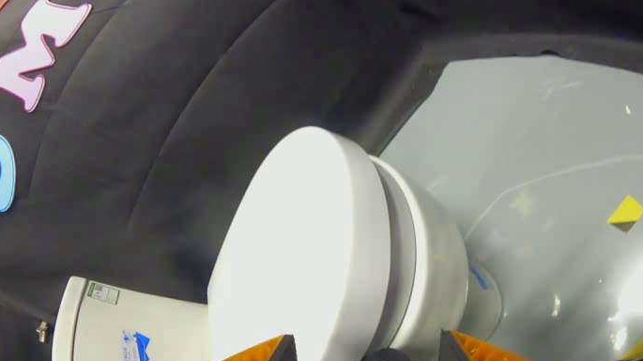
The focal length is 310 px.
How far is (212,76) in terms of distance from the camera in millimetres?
678

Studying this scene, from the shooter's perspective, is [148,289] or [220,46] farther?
[148,289]

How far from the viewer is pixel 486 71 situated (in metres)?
0.650

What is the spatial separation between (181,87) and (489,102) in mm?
716

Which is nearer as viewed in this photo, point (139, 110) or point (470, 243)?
point (470, 243)

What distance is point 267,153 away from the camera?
32.74 inches

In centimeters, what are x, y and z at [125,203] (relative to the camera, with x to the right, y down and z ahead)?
(-55.9, 5.5, 74.2)

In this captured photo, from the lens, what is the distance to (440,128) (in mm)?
699

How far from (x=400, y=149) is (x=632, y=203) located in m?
0.583

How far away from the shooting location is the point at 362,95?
0.840 meters

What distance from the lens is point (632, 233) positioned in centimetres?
25.2

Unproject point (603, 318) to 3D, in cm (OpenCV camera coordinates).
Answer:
(36.2, 19.7, 23.2)

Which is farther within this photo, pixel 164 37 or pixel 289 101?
pixel 289 101

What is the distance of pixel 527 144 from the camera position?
1.560ft

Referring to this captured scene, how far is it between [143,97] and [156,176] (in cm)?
24.5

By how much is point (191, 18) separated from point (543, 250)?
0.887m

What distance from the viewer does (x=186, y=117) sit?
0.706 m

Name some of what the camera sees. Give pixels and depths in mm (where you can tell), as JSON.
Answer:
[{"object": "pale glossy floor", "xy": [584, 172], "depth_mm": 359}, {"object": "white toilet", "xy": [428, 278]}, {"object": "white tank", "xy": [120, 343]}, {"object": "black cloth wall", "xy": [180, 98], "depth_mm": 676}]
